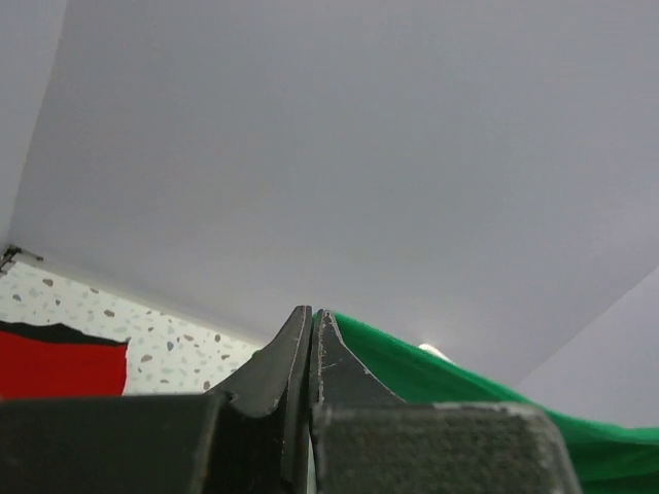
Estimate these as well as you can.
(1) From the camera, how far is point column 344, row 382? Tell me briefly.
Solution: Approximately 8.1 cm.
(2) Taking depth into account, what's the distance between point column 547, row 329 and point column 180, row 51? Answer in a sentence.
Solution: The distance is about 98.0 cm.
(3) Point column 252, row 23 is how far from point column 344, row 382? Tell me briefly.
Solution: Somewhere around 62.7 cm.
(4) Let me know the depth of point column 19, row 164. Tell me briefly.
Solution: 63.4 cm, roughly.
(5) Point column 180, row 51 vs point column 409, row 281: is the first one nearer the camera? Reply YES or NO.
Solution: YES.
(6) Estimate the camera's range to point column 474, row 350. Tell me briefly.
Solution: Maybe 99.8 cm.
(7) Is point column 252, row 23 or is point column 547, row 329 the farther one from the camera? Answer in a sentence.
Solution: Point column 547, row 329 sits farther back.
